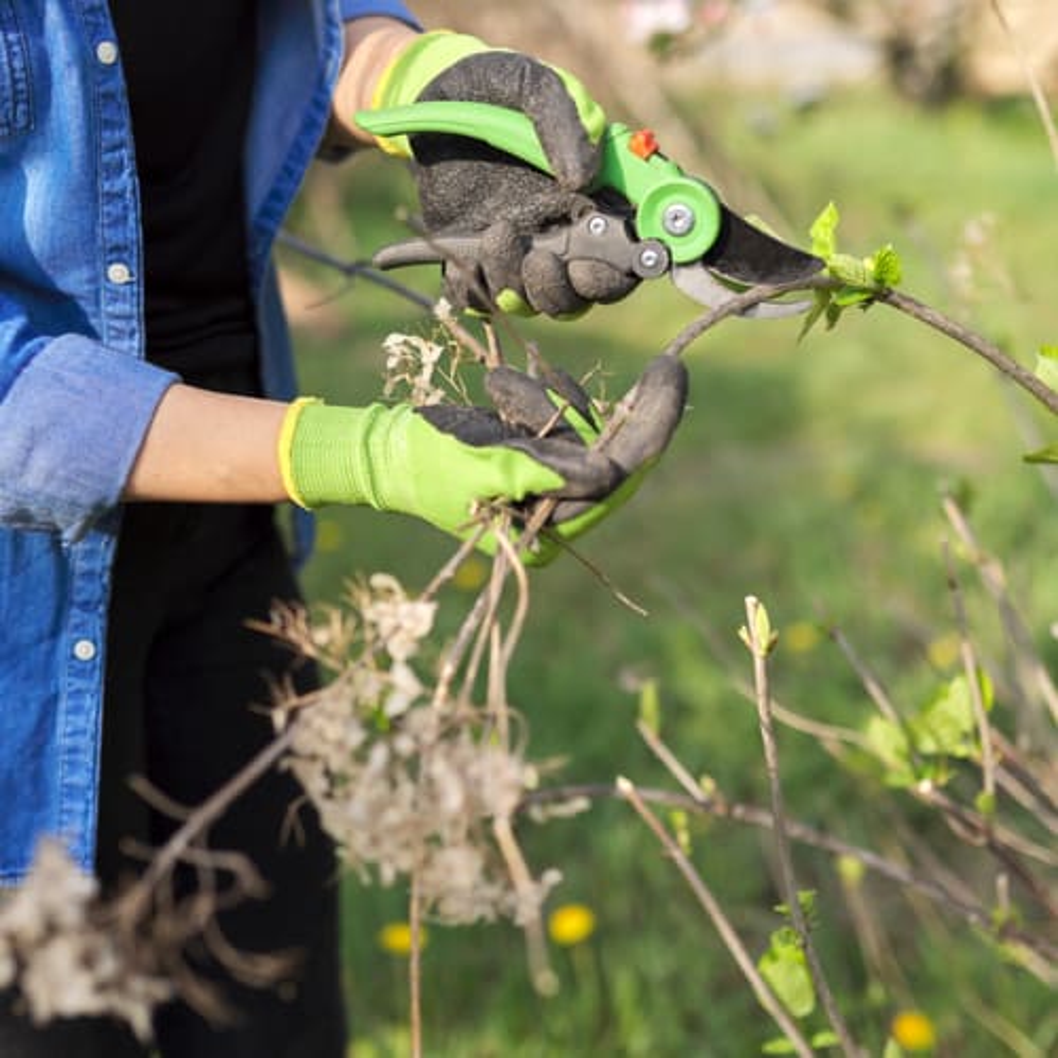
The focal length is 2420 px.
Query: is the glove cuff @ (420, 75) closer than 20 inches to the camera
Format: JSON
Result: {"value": false}
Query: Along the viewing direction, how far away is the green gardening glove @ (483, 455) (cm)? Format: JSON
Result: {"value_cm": 93.7}
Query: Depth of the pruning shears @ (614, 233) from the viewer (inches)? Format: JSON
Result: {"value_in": 42.1}
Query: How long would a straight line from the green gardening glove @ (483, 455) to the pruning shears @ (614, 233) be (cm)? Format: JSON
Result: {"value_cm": 17.6}
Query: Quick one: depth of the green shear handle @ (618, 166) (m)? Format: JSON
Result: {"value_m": 1.081}
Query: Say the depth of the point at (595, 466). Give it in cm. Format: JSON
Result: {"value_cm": 91.8}
